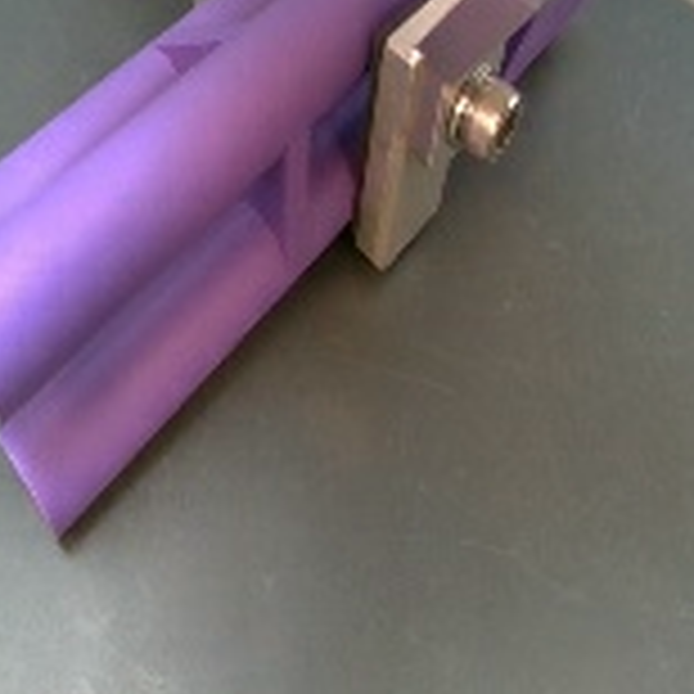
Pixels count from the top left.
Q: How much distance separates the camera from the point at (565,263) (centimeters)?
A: 15.2 cm
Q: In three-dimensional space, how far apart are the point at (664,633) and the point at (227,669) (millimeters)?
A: 71 mm
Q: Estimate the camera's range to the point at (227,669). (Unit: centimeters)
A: 10.8 cm
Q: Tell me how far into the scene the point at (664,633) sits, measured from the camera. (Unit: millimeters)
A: 123 mm
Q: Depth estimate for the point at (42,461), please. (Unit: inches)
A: 4.1 in
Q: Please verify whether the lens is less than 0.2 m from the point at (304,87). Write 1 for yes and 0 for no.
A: 1
